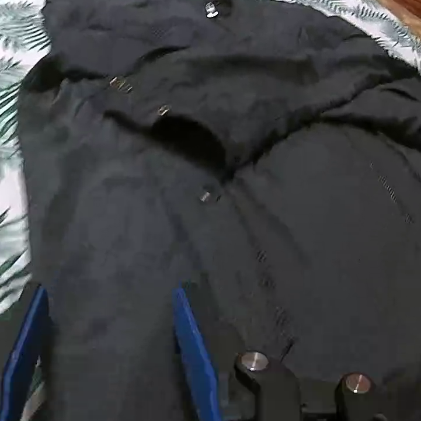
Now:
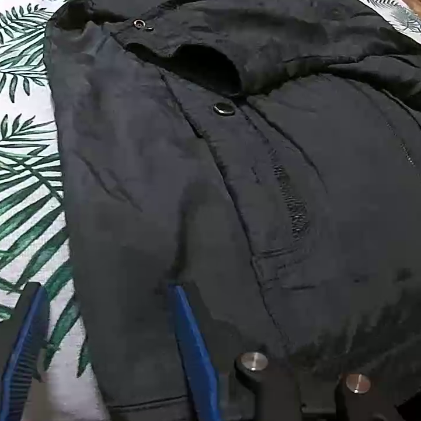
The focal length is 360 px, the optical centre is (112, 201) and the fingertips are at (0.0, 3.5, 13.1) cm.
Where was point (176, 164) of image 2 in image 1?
[155, 280]
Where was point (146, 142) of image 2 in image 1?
[123, 249]
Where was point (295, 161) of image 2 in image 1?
[283, 257]
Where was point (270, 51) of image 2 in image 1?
[257, 112]
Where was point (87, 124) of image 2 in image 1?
[62, 225]
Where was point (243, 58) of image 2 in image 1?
[227, 128]
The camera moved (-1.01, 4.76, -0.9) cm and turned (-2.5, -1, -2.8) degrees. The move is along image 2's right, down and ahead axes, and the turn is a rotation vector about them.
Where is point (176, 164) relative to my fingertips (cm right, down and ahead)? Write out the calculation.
In image 1: (155, 280)
Lens distortion: small
Without the rotation = (155, 280) rotated by (2.5, 1, 2.8) degrees = (157, 266)
Disparity in y = 266 - 164 = 102 px
Pixels from centre = 266 - 201 = 65 px
Depth = (focal length * move down - pixels from centre * move ahead) / disparity = (360 * 4.76 - 65 * (-0.9)) / 102 = (1713.6 - (-58.5)) / 102 = 1772.1 / 102 = 17.4 cm
Right of the camera = (x - centre x) * depth / focal length = (176 - 112) * 17.4 / 360 = 3.1 cm
Down from the camera = (y - centre y) * depth / focal length = (164 - 201) * 17.4 / 360 = -1.8 cm
Offset = (right, down, depth) - fingertips = (3.1, -1.8, 17.4) - (0.0, 3.5, 13.1) = (3.1, -5.3, 4.3) cm
Between the fingers? no
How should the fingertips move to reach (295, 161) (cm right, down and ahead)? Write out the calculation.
In image 1: (283, 257)
Lens distortion: too large to triangulate
Depth ≈ 17.7 cm
Right of the camera ≈ 9.9 cm
Down from the camera ≈ -2.2 cm
Offset = (right, down, depth) - fingertips = (9.9, -2.2, 17.7) - (0.0, 3.5, 13.1) = (9.9, -5.7, 4.6) cm
Between the fingers? no
